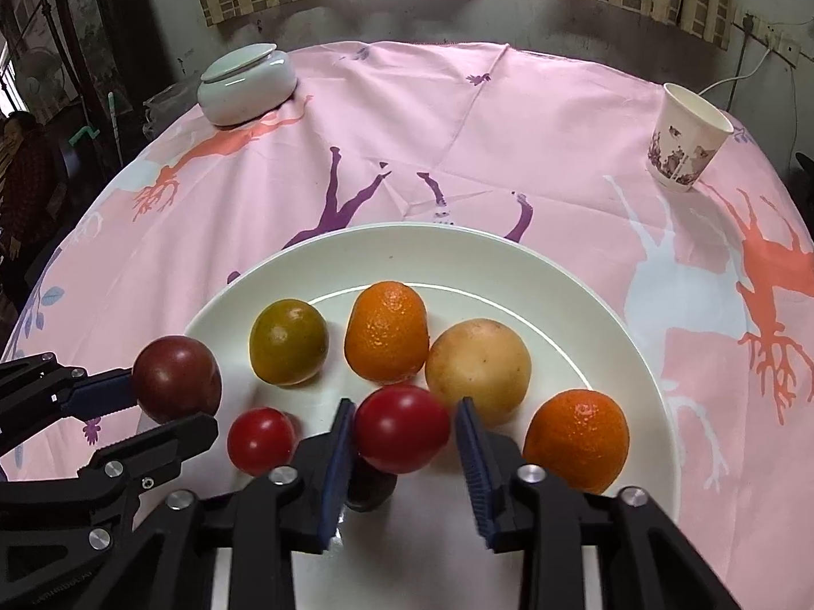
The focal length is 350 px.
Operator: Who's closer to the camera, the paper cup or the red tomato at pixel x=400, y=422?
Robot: The red tomato
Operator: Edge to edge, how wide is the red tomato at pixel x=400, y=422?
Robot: 1.1 in
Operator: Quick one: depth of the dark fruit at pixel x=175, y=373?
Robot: 4.3 in
